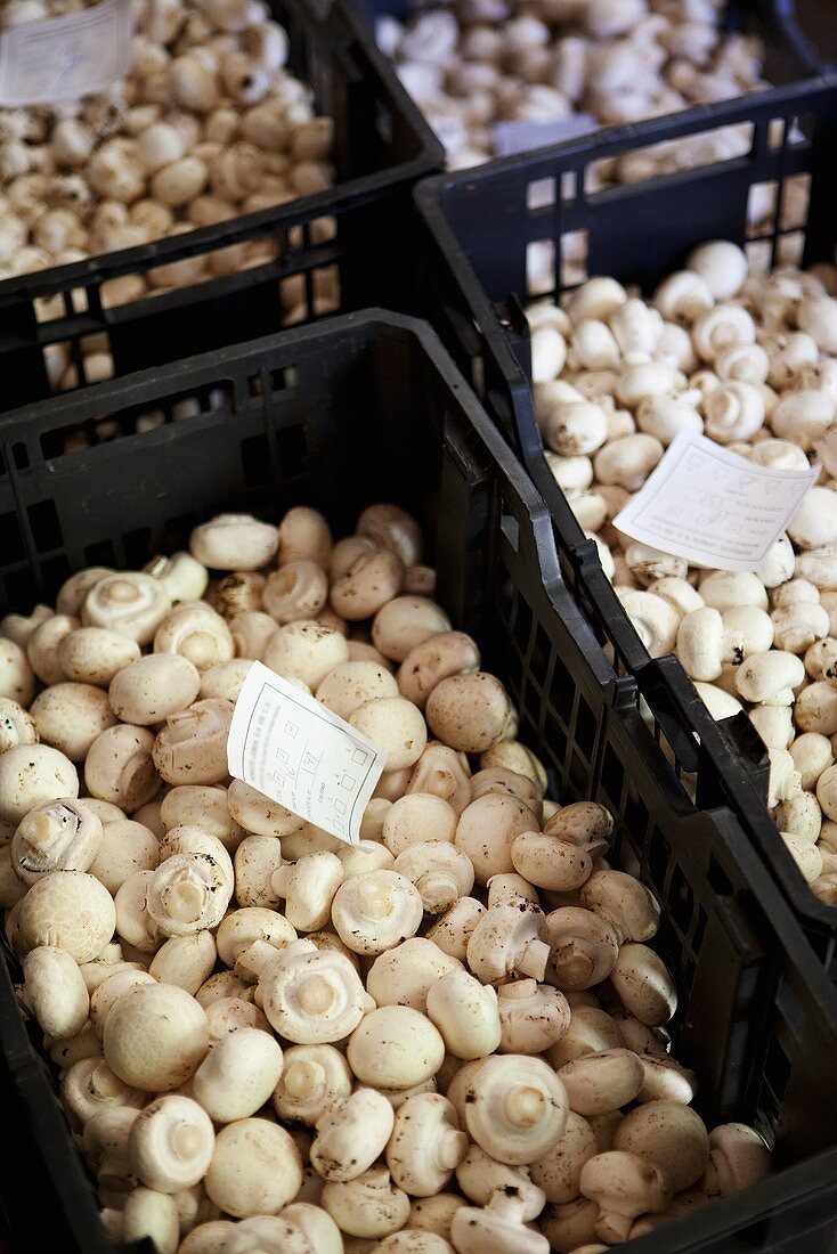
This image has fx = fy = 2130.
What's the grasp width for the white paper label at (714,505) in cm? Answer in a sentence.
From the image, the width of the white paper label at (714,505) is estimated at 6.8 centimetres.
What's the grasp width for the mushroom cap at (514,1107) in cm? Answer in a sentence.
From the image, the width of the mushroom cap at (514,1107) is estimated at 4.7 centimetres.
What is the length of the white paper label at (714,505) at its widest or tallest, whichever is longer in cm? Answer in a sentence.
Physically, the white paper label at (714,505) is about 9.8 centimetres in length.
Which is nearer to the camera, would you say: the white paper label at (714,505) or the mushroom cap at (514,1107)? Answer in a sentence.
Of the white paper label at (714,505) and the mushroom cap at (514,1107), the one in front from the camera's view is the mushroom cap.
